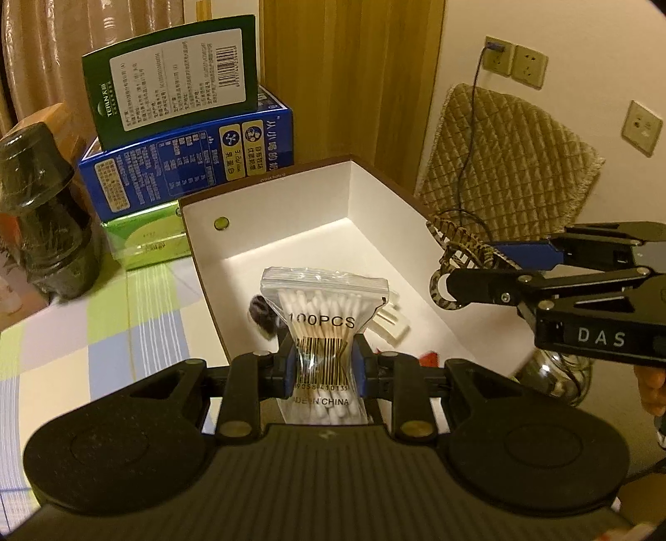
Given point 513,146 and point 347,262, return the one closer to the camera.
point 347,262
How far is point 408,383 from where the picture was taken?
approx. 8.4 cm
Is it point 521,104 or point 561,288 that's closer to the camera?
point 561,288
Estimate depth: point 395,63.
approx. 62.1 cm
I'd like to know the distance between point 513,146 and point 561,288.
approx. 63.2 cm
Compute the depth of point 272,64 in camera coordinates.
approx. 48.3 cm
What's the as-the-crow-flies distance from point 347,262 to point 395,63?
approx. 53.7 cm
